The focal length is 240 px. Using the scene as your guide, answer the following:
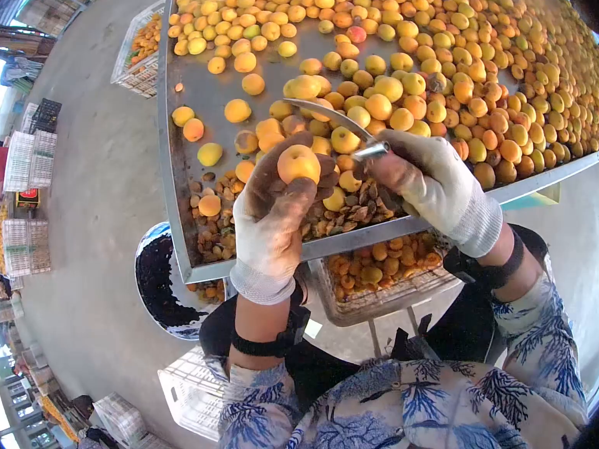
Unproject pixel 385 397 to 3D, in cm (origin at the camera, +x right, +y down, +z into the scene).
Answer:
(11.2, 21.9, 22.7)

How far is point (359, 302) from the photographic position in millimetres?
588

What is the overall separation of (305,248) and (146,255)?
0.481 m

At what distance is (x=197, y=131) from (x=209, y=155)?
0.072 meters

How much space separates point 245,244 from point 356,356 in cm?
78.4

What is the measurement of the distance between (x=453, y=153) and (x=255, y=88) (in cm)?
35.6

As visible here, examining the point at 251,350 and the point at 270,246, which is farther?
the point at 251,350

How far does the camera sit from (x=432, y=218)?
16.9 centimetres

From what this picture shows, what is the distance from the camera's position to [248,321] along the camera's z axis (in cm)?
24.2

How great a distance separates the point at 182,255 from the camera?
374mm

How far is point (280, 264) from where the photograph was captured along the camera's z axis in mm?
206

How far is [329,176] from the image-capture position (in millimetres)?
237

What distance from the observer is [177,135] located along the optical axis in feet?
1.347

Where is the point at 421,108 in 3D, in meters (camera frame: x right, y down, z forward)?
(0.191, -0.177, 0.298)

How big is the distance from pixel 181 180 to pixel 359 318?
47.8 centimetres

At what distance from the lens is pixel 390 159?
0.553 feet

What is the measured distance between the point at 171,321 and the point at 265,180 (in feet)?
1.895

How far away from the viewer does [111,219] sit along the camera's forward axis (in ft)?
3.172

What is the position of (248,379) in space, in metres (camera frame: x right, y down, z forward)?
(-0.060, 0.192, 0.242)
